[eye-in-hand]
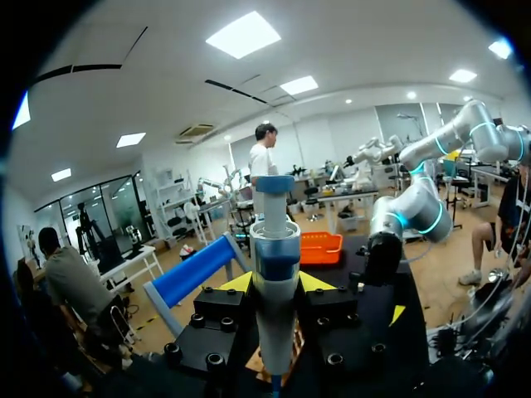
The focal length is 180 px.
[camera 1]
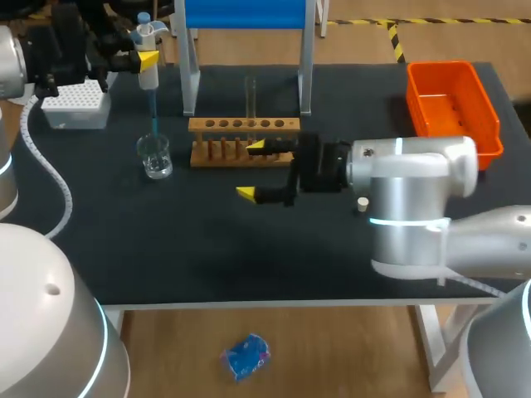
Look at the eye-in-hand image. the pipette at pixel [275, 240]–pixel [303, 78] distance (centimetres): 314
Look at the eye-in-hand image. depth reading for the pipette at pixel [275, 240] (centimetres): 8
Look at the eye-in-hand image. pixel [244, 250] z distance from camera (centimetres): 281
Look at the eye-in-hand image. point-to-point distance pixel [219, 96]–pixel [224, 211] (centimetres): 313
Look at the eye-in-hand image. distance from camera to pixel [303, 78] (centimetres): 231
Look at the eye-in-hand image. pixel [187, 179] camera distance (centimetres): 483
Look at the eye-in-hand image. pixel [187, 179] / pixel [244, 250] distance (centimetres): 333
